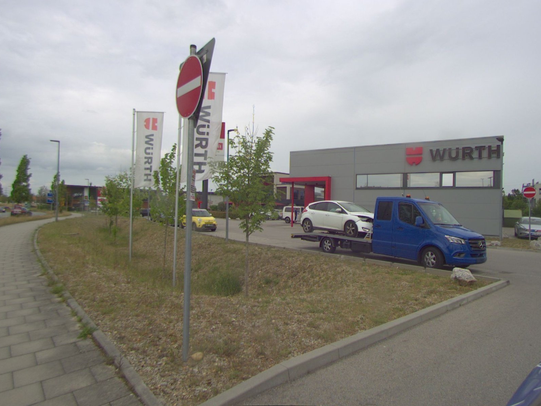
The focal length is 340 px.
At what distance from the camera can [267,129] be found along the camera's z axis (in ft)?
32.3

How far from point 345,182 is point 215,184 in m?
20.2

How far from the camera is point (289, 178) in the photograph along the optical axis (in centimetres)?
3017

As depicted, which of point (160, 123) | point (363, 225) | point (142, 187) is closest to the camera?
point (363, 225)

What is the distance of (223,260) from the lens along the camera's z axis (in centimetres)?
1524

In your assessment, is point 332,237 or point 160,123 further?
point 160,123

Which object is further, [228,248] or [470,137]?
[470,137]

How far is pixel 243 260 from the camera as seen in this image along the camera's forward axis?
14479 millimetres

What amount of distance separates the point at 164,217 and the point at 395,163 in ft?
59.4

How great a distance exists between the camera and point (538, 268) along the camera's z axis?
10.6 metres

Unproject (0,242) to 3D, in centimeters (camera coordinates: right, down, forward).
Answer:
(-1018, 143, 1294)

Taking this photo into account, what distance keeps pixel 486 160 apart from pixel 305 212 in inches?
597

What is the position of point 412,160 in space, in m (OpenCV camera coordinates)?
(10.64, -3.10, 24.94)

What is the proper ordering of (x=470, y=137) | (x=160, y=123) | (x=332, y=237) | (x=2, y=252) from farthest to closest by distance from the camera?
(x=470, y=137), (x=160, y=123), (x=332, y=237), (x=2, y=252)

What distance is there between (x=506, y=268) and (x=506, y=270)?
0.25 metres

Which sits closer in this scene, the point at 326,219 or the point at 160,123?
the point at 326,219

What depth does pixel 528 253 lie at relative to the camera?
45.0 ft

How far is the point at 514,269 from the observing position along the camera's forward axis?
10601 millimetres

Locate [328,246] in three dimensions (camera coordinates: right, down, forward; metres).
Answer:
(2.43, 1.76, 13.98)

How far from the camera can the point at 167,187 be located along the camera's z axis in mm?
15023

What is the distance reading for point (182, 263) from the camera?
677 inches

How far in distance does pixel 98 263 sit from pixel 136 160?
10.9 metres

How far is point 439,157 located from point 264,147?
1921cm
